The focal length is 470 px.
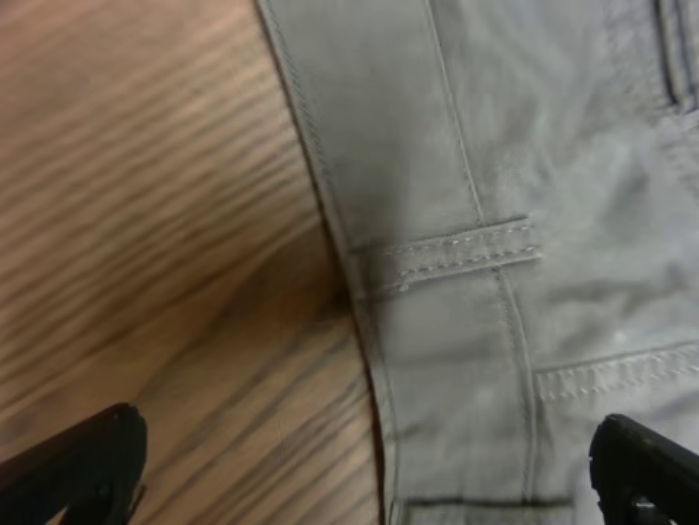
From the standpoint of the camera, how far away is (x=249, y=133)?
12.2 cm

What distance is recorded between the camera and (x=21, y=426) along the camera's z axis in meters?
0.127

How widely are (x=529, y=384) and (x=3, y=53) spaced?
0.527 feet

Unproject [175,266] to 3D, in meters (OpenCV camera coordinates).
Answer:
(-0.045, 0.001, 0.125)

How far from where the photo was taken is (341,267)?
0.127 m

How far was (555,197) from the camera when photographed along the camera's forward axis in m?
0.128

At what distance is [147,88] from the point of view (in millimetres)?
119

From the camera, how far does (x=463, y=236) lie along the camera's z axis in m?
0.128

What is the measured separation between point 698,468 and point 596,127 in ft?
0.301

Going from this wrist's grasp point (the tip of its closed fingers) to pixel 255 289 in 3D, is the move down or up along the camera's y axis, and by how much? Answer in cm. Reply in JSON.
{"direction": "up", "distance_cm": 2.7}

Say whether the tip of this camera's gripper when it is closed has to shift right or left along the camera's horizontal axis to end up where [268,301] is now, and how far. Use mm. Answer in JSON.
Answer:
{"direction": "left", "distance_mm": 25}

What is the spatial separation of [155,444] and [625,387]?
13.5 cm

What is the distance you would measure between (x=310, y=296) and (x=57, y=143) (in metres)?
0.073

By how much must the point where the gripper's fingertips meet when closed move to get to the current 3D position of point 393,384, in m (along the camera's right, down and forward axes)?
(0.009, 0.000, 0.036)

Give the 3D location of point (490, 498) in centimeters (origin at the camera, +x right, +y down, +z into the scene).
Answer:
(4.2, 6.9, 13.7)

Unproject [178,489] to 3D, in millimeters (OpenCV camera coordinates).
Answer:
(-47, 62, 131)

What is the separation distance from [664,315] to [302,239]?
0.107 meters

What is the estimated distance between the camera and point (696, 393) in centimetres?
13.7

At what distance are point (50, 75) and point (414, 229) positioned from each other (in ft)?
0.321

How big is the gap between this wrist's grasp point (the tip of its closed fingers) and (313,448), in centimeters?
4.3

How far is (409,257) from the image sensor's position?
0.128 metres

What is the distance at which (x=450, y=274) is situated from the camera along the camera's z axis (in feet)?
0.422
